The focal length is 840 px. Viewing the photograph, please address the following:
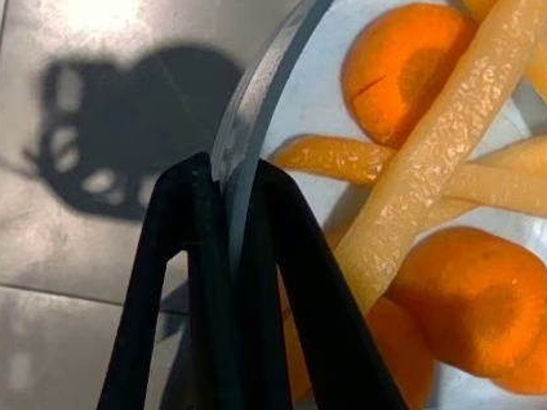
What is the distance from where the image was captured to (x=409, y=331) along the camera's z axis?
0.17m

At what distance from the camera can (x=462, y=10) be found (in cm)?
16.3

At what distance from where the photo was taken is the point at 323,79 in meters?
0.16

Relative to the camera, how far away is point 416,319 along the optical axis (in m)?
0.17

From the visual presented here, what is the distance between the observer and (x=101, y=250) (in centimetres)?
83.1

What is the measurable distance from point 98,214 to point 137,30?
18.4 cm

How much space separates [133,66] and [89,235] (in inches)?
6.80

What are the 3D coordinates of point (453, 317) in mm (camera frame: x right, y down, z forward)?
(32, 21, 161)

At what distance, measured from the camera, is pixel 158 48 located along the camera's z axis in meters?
0.81

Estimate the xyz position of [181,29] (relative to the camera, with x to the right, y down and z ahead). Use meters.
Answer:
(-0.092, -0.169, 0.809)

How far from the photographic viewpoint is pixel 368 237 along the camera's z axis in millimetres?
142

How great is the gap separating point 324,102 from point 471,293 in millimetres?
44

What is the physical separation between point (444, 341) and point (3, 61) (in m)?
0.70

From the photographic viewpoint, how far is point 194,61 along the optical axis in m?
0.82

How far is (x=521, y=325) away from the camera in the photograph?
0.16 metres

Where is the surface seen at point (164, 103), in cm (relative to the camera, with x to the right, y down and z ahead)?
(-11.0, -9.9, 81.9)
